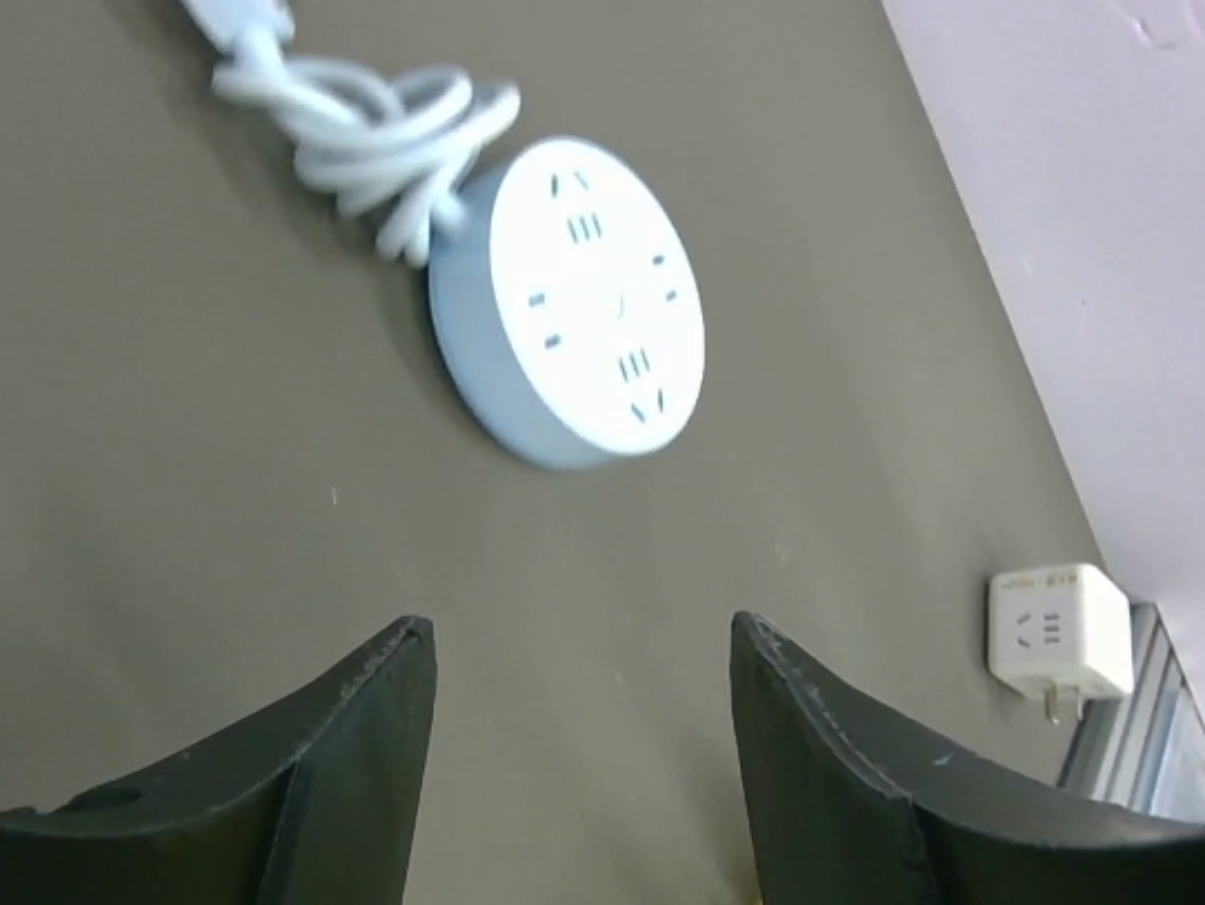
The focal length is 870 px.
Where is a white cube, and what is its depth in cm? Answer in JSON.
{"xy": [1059, 621], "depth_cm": 45.4}
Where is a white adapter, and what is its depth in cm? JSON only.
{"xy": [565, 301], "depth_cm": 26.5}
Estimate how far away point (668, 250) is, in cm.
30.6
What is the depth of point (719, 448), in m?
0.354
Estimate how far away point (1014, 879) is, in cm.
5.0
